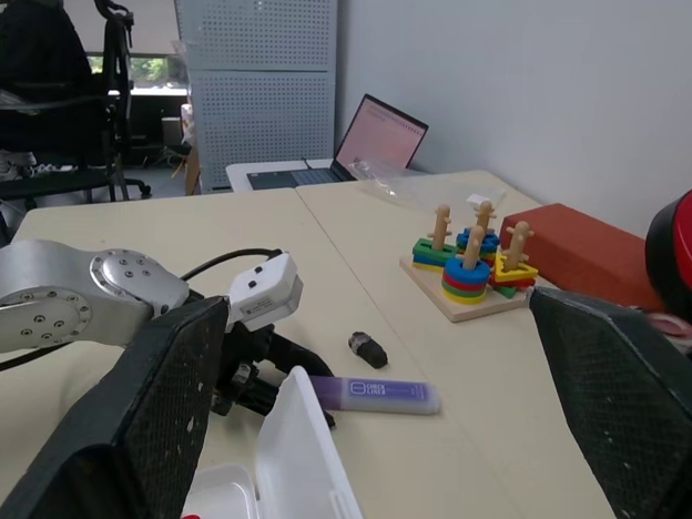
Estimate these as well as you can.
[request] Quick one: depth of the spot at pixel (569,283)?
Options: 518 millimetres | 966 millimetres
[reply] 518 millimetres
[request] Compute the norm of the vector from the spot at pixel (569,283) to the spot at pixel (645,427).
Options: 503 millimetres | 706 millimetres
[reply] 503 millimetres
[request] How far apart, point to point, are the spot at pixel (613,301) and the spot at pixel (314,336)?
Options: 183 millimetres | 585 millimetres | 102 millimetres | 327 millimetres
[reply] 327 millimetres
[request] 800 millimetres — is the spot at pixel (475,436) closer than that to the camera?
Options: Yes | No
[reply] Yes
[request] Can you tell me which is farther away, the spot at pixel (645,427) or the spot at pixel (613,301)?
Options: the spot at pixel (613,301) | the spot at pixel (645,427)
[reply] the spot at pixel (613,301)
[request] How far is the spot at pixel (359,242) from me, looking through this camera?
Options: 359 millimetres | 1003 millimetres | 600 millimetres
[reply] 600 millimetres
[request] How much distance separates the camera from the spot at pixel (324,479)?
Options: 408 millimetres | 201 millimetres | 99 millimetres | 49 millimetres
[reply] 201 millimetres
